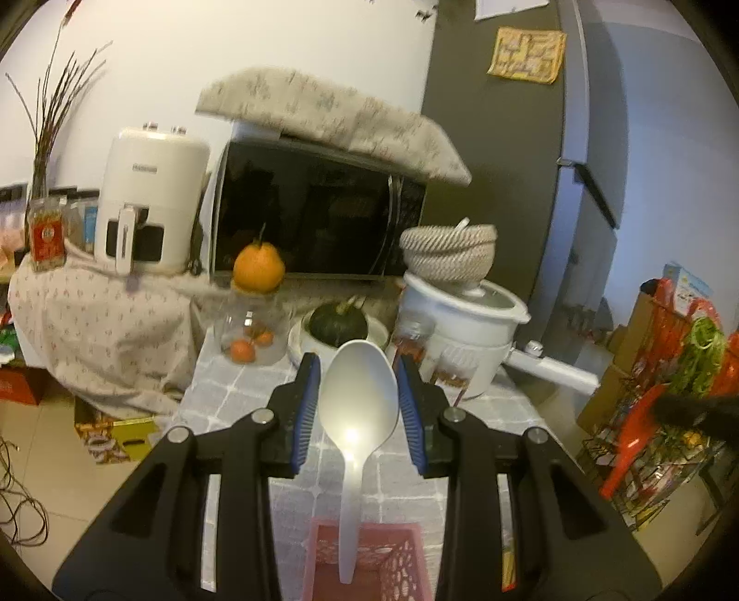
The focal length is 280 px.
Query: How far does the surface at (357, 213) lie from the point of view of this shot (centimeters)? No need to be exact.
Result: 56
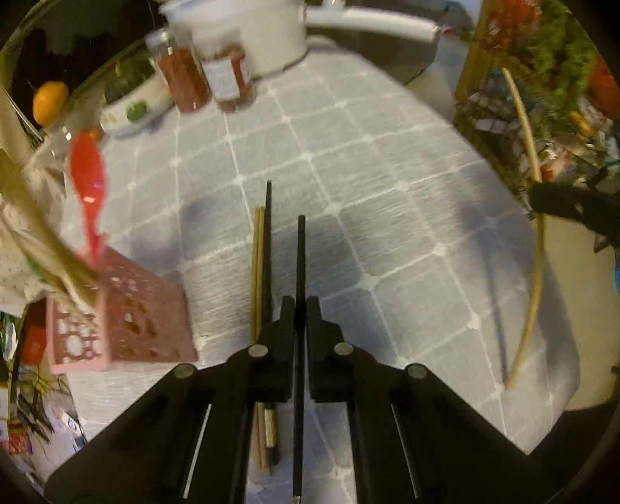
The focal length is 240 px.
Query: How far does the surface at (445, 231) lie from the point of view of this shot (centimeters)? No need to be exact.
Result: 18
